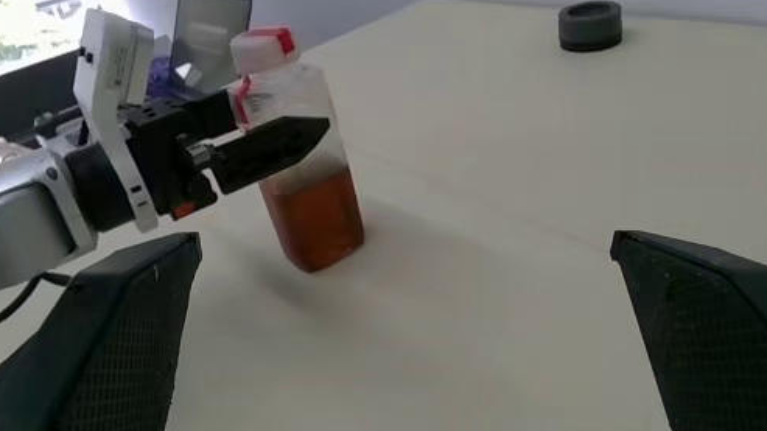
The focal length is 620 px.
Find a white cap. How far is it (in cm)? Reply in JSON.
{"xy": [262, 50], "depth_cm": 37.2}
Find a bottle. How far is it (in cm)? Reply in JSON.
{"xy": [310, 198], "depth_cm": 40.7}
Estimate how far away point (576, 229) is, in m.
0.396
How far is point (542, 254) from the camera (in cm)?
38.3
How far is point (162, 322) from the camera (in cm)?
8.5
